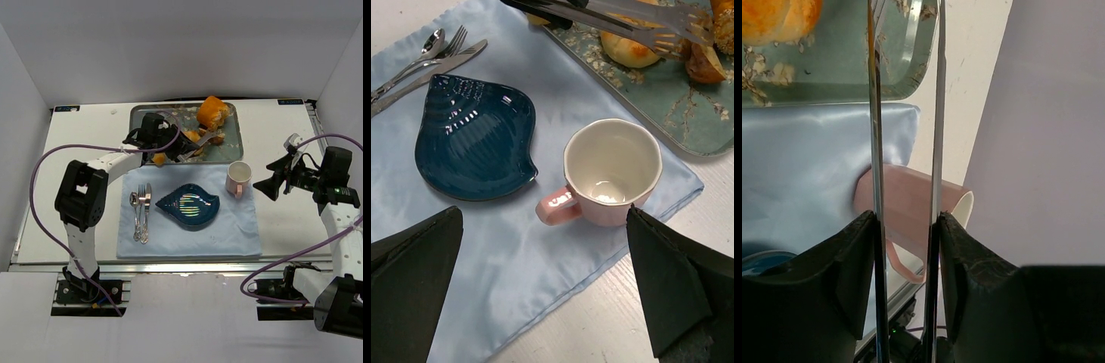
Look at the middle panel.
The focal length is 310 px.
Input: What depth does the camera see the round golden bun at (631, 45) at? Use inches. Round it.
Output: 16
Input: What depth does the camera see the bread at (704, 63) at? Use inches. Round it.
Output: 14
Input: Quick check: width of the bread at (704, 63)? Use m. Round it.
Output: 0.05
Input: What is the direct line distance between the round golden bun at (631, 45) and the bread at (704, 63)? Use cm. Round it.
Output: 9
